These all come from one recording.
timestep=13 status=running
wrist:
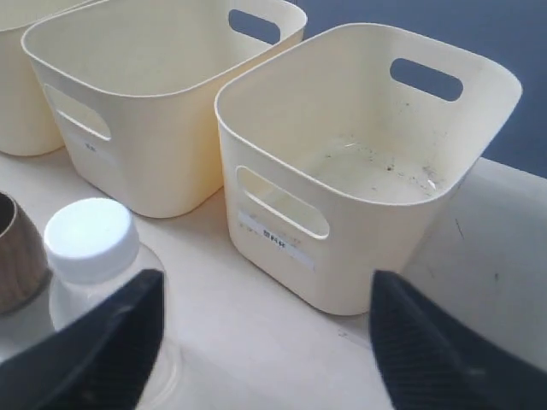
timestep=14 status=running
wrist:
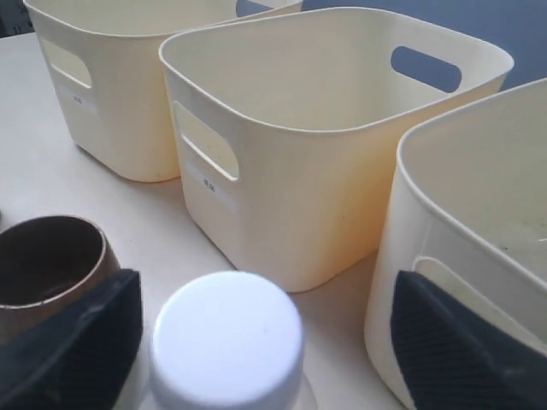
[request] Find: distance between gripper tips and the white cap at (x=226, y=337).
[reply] Approximately 2.1cm.
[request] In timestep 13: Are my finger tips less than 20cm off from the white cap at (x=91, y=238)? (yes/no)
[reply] Yes.
